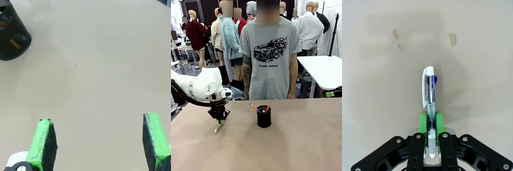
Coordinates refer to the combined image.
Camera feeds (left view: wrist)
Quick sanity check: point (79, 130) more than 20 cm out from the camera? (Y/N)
Y
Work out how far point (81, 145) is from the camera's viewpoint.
0.332 m
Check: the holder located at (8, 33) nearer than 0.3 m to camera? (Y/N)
N
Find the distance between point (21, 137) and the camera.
0.363 m
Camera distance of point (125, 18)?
0.440 m
